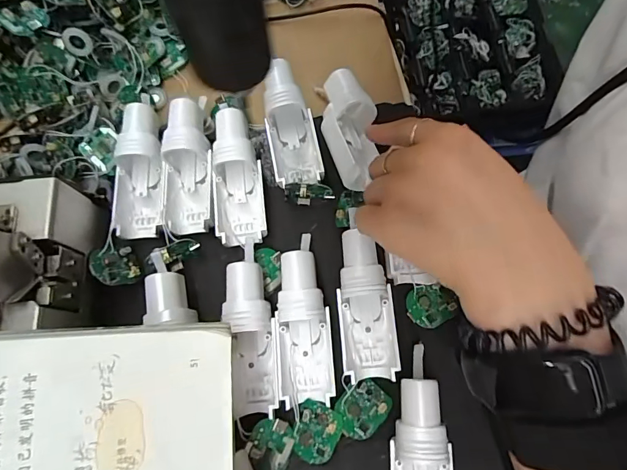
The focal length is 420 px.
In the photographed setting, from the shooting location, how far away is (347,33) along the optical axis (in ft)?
1.182

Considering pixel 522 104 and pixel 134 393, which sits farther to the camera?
pixel 522 104

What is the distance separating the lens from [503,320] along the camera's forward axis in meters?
0.169

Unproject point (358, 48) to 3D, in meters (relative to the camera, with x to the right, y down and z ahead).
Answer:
(0.040, -0.167, 0.368)

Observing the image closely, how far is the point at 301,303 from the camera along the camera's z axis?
0.247 m

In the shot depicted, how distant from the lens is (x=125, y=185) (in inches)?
11.97

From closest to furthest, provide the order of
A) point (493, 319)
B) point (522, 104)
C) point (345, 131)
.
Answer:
point (493, 319), point (345, 131), point (522, 104)

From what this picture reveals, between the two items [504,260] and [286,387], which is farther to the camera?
[286,387]

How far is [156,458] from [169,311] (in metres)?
0.088

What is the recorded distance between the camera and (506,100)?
687 mm

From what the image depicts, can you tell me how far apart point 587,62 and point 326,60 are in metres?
0.210

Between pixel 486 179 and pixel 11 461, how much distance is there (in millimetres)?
232

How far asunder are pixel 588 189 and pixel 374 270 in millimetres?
120

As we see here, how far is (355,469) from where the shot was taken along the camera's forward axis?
26.6 centimetres

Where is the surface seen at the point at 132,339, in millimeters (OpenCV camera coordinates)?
(-82, 47, 191)

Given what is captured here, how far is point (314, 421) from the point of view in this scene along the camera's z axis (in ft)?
0.844

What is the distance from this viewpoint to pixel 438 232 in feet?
0.618

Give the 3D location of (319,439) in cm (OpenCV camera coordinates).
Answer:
(0.4, 12.5, 25.5)

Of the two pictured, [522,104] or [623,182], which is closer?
[623,182]

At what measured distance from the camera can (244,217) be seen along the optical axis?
0.301 metres

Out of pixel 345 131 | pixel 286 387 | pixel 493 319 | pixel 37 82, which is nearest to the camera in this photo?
pixel 493 319

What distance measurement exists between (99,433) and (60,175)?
207 millimetres

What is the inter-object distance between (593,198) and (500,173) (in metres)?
0.058
